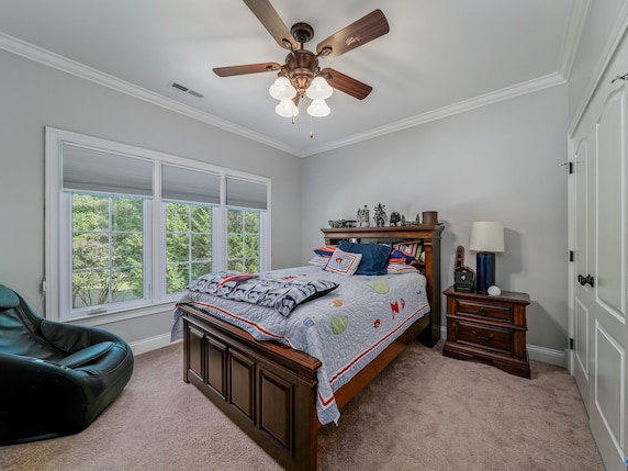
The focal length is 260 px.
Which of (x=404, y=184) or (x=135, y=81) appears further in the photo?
(x=404, y=184)

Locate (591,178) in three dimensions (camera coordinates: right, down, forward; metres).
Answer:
(1.77, -0.36, 1.62)

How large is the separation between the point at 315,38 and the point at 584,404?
10.9 ft

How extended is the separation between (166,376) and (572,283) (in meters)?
3.68

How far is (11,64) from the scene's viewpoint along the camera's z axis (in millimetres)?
2140

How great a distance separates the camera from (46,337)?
208 centimetres

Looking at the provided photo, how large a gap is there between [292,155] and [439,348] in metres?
3.65

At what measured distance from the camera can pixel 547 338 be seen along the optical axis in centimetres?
249

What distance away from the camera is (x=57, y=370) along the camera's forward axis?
62.9 inches

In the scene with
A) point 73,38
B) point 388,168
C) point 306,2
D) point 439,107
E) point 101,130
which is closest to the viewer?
point 306,2

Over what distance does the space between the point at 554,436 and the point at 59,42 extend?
4542 millimetres

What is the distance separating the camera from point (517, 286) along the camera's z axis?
8.65 feet

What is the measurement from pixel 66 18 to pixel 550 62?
3.88 metres

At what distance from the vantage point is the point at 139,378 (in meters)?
2.31

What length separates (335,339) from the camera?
1.44 metres

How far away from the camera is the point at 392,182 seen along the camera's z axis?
357cm

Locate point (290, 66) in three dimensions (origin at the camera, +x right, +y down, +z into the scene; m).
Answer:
(-0.16, -1.15, 1.76)

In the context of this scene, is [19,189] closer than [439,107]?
Yes

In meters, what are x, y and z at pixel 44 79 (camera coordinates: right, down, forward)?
(-2.33, -1.35, 2.28)

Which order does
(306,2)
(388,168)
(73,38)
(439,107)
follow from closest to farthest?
(306,2) < (73,38) < (439,107) < (388,168)

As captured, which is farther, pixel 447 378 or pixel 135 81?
pixel 135 81

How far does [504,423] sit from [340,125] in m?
3.48

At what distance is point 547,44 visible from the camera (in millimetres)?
2039
